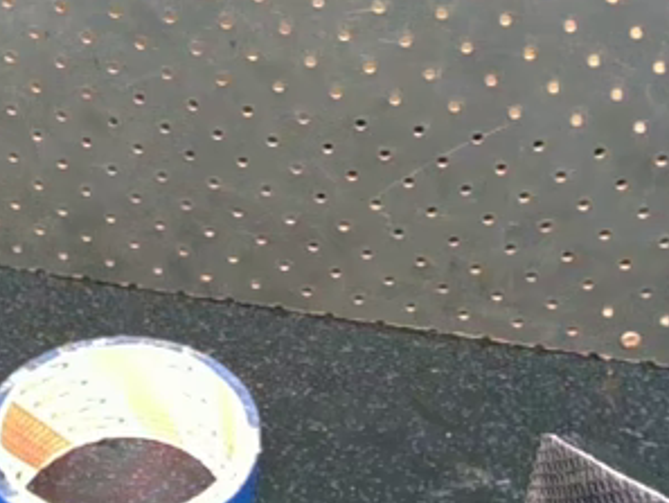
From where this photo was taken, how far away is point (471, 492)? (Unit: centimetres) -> approximately 30.5 centimetres
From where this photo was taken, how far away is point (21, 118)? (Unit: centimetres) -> approximately 33.9 centimetres
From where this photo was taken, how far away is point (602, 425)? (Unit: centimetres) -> approximately 35.0 centimetres
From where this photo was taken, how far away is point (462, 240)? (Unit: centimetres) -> approximately 36.2 centimetres
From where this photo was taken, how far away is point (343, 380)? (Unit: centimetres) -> approximately 34.7 centimetres
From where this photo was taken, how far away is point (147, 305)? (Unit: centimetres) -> approximately 37.0 centimetres
